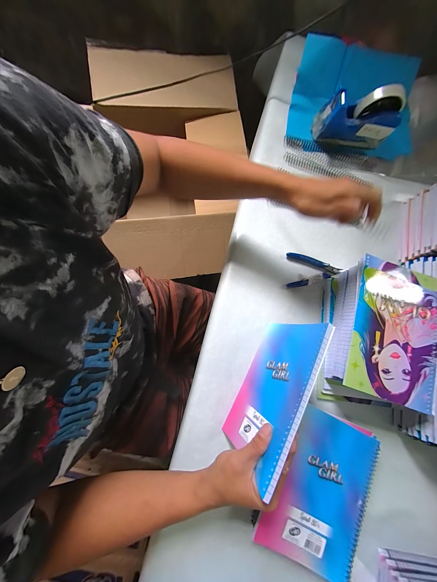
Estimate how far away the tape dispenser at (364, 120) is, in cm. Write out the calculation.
Edges: (311, 127), (401, 118)
Actual span ≈ 19.2 cm
Span in the image = √((401 − 311)² + (127 − 118)²) = 90 px
Focal length ≈ 210 px
Distance = focal length × actual span ÷ span in the image = 210 × 19.2 ÷ 90 = 44.8 cm
